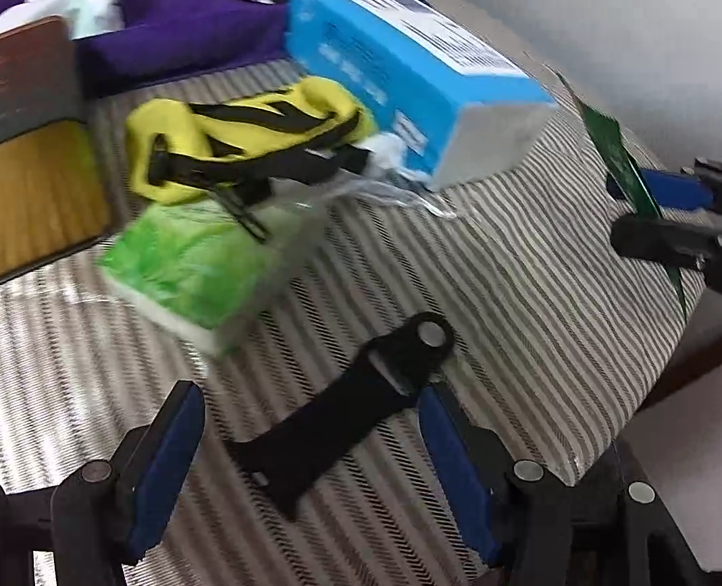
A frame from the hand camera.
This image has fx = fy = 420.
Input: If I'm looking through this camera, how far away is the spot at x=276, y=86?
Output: 23.3 cm
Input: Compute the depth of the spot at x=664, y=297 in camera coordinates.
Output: 22.8 cm
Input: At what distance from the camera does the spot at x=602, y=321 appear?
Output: 19.6 cm
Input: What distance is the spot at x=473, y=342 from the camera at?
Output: 16.7 cm
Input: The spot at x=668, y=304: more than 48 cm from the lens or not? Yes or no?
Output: no
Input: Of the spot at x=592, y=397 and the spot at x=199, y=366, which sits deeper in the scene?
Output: the spot at x=592, y=397
